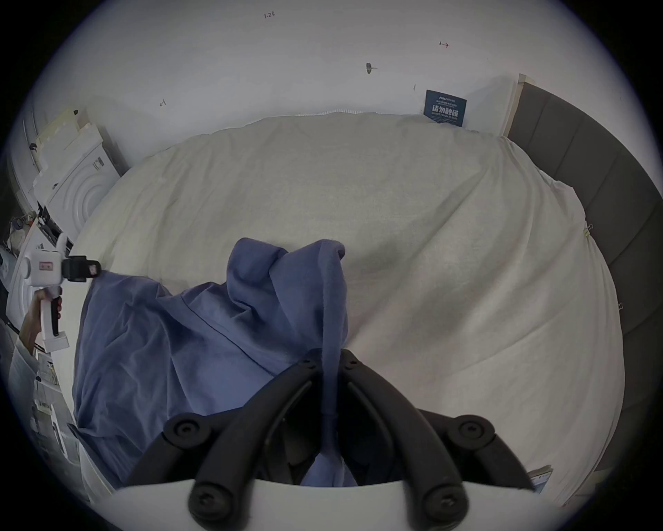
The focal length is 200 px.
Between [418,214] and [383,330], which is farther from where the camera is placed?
[418,214]

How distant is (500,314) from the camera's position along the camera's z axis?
0.504ft

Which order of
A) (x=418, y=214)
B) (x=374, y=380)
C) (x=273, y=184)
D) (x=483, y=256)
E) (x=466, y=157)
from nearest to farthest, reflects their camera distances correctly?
(x=374, y=380), (x=483, y=256), (x=418, y=214), (x=273, y=184), (x=466, y=157)

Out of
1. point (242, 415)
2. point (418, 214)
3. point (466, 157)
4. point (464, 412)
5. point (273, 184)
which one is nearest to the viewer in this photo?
point (242, 415)

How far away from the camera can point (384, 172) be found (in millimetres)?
298

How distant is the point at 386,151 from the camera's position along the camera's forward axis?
34.7cm

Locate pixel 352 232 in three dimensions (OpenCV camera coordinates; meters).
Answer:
(0.024, -0.039, 0.228)

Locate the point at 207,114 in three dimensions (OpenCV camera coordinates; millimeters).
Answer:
(-565, -689, 597)

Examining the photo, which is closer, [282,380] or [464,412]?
[282,380]

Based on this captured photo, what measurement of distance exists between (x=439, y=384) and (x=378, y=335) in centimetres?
7.3

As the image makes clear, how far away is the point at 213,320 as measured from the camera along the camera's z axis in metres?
0.155

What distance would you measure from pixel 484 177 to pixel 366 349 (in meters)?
0.387

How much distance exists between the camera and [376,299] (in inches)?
7.09

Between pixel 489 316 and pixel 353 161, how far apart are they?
0.320 meters

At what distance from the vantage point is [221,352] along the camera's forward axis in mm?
152

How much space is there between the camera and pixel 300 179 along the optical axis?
30.0cm

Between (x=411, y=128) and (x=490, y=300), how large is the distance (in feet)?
1.727

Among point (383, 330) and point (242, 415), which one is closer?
point (242, 415)

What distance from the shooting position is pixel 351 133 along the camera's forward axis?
41.7 cm

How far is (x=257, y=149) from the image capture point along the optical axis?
0.402 metres

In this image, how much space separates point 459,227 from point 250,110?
87.3 cm

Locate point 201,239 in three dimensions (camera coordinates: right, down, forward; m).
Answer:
(-0.190, -0.039, 0.245)

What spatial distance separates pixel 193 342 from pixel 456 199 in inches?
15.20
